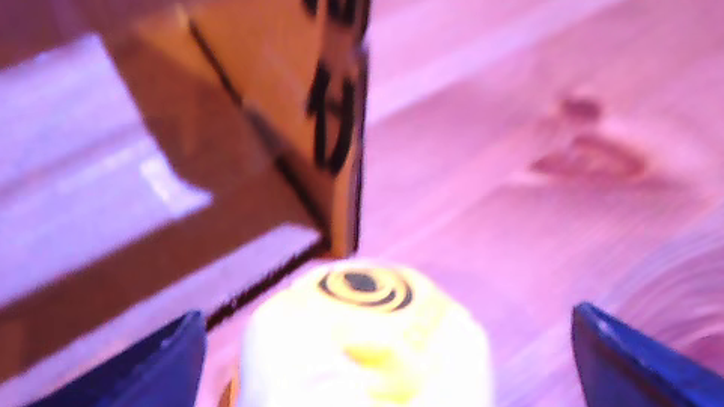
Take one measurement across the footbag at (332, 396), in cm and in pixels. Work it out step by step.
Real span ≈ 5.2 cm
Edge pixels: (232, 396), (492, 396)
Span in pixels = 492 - 232 = 260 px
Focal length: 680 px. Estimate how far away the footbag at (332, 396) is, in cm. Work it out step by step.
Distance from the camera = focal length * real span / span in pixels = 680 * 5.2 / 260 = 13.6 cm
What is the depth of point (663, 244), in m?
0.208
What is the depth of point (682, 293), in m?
0.197
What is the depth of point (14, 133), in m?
0.170
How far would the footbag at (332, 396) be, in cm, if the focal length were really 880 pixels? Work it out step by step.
Distance from the camera = focal length * real span / span in pixels = 880 * 5.2 / 260 = 17.6 cm
